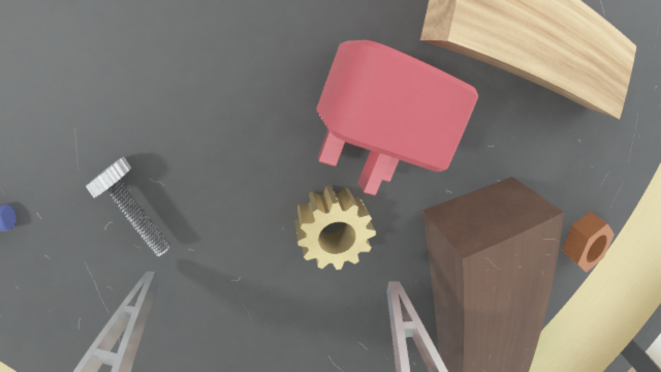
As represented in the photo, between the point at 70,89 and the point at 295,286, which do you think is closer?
the point at 70,89

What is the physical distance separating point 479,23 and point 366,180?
2.60 inches

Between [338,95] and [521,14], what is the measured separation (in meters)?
0.076

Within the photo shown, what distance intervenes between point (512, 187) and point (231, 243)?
0.130 m

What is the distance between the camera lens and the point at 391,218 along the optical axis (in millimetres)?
147

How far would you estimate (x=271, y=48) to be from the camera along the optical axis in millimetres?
111

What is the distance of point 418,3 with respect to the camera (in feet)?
0.365

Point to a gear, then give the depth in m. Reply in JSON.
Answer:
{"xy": [340, 239], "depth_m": 0.139}

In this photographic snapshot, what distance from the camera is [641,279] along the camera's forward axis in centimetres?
24.3

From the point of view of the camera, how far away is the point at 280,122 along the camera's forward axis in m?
0.122

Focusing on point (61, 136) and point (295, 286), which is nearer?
point (61, 136)

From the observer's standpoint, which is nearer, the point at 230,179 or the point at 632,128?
the point at 230,179

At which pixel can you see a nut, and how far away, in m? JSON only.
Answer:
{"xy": [584, 240], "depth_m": 0.162}

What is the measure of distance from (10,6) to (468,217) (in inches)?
8.55

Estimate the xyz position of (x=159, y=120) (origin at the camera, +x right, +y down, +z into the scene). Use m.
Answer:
(-0.064, -0.025, 0.113)

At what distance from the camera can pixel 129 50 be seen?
101 mm

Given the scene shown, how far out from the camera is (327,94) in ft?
0.336

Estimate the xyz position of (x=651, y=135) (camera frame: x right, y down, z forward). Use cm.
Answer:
(23.0, -3.6, 16.1)

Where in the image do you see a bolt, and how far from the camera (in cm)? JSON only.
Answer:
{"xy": [128, 204], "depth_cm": 11.2}

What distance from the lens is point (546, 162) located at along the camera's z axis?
0.493ft

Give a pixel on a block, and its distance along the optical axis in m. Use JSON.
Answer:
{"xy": [492, 275], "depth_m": 0.120}

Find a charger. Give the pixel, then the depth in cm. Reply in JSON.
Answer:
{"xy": [391, 111], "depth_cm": 8.5}
